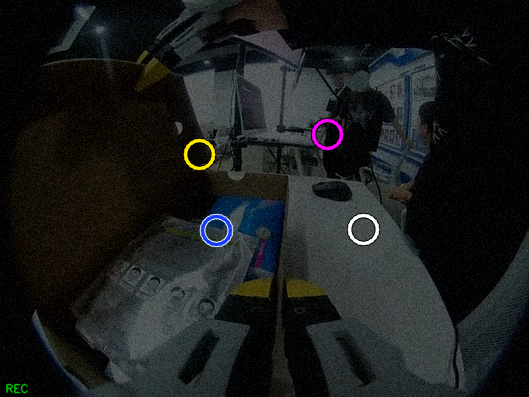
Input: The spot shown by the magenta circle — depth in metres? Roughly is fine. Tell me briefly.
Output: Estimated at 1.76 m.
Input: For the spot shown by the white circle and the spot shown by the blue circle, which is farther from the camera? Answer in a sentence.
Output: The spot shown by the white circle lies farther out.
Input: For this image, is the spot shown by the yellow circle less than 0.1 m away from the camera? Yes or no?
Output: No.
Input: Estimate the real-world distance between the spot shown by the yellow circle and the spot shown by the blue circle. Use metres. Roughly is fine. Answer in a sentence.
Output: They're about 0.14 m apart.
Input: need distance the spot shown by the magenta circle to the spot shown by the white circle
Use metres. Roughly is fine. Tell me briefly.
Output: Estimated: 1.73 m.
